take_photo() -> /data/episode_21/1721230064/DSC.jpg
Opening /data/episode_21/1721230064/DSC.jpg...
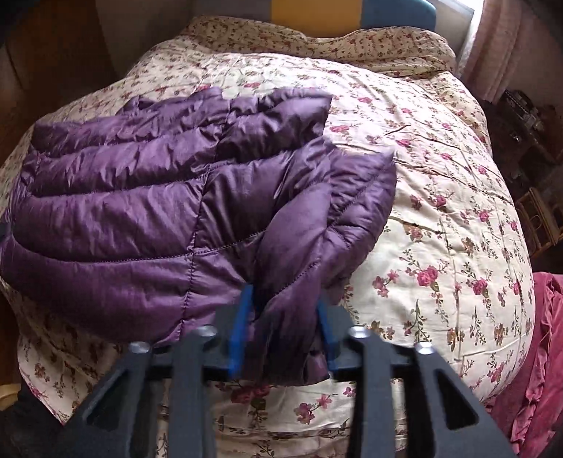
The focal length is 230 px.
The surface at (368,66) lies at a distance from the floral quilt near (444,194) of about 80.8 centimeters.
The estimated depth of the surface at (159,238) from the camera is 13.1 centimeters.
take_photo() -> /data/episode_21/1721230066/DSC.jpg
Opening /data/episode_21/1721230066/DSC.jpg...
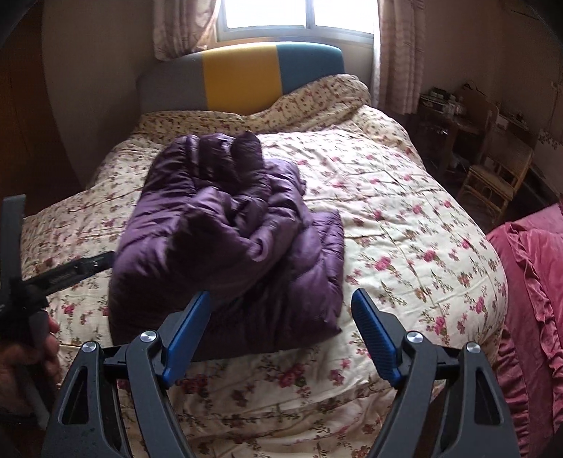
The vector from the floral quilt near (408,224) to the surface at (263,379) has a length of 34.2 centimeters.
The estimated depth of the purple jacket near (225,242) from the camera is 12.3 centimeters.
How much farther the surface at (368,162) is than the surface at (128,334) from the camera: 36.8 centimeters.
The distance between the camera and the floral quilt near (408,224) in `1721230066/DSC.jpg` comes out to 36.3 centimeters.
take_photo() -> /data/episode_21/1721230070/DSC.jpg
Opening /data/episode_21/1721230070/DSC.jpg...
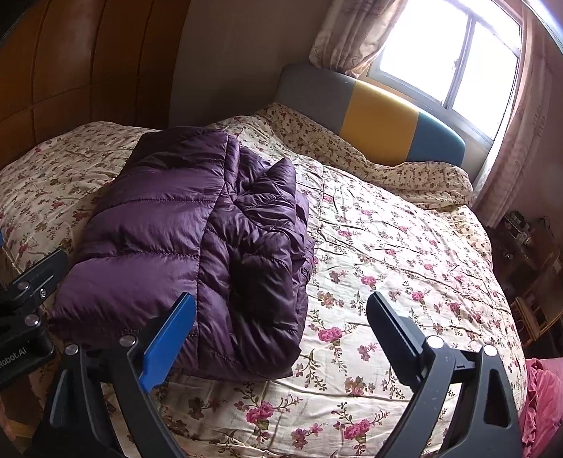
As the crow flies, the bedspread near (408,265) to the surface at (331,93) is 97.9 centimeters.
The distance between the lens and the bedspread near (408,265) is 38.4 centimeters.
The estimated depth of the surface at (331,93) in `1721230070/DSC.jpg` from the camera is 99.6 centimeters.
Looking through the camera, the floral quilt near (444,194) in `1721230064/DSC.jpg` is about 24.9 centimeters away.
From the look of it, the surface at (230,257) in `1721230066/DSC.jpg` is 12.8 centimeters from the camera.
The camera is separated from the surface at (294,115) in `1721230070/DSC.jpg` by 104.8 centimeters.
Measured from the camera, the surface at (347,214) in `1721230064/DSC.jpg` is 13.3 centimeters away.
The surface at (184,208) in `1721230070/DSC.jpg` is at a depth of 18.7 centimeters.
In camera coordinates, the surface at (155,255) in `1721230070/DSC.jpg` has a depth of 14.6 centimeters.
